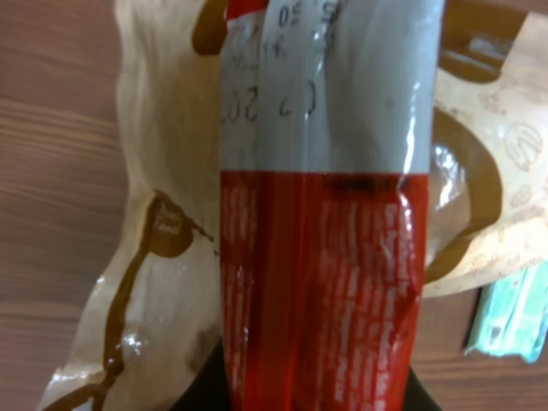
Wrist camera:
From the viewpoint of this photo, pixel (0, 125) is 12 inches away.
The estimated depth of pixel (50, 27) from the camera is 12 inches.
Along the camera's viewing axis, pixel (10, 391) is 13 inches out.
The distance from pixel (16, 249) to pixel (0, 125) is 4 inches.
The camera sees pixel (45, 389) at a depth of 13 inches.
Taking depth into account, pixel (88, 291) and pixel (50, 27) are 9 inches apart.
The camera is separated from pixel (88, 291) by 13 inches.
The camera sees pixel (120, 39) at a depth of 12 inches.
